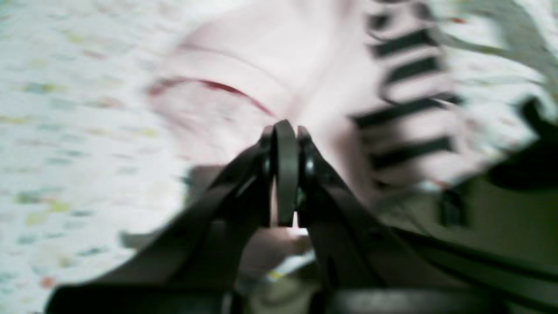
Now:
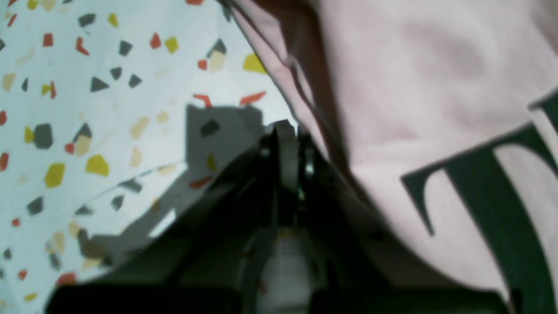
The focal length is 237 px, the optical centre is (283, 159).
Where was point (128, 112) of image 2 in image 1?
[88, 172]
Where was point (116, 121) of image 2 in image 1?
[82, 178]
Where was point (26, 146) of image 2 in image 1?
[29, 205]
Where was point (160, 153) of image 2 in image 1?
[109, 190]
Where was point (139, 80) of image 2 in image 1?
[92, 154]
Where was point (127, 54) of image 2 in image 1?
[83, 142]
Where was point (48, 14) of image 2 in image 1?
[33, 129]
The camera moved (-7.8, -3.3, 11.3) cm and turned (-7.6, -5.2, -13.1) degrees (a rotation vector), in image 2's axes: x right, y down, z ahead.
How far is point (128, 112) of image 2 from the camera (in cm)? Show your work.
In image 1: (88, 172)
Lens distortion: small
Corrected for the turn = (88, 172) rotated by (7.6, 5.2, 13.1) degrees = (125, 101)
Shift in y = 101 - 112 = -11 px
Pixels from centre = 101 - 159 = -58 px
Depth = (focal length * move down - pixels from centre * move ahead) / shift = (237 * (-3.3) - (-58) * 11.3) / (-11) = (-782.1 - (-655.4)) / (-11) = -126.7 / (-11) = 11.5 cm
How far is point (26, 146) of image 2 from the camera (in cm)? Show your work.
In image 1: (29, 205)
Lens distortion: too large to triangulate
Depth: about 12.8 cm
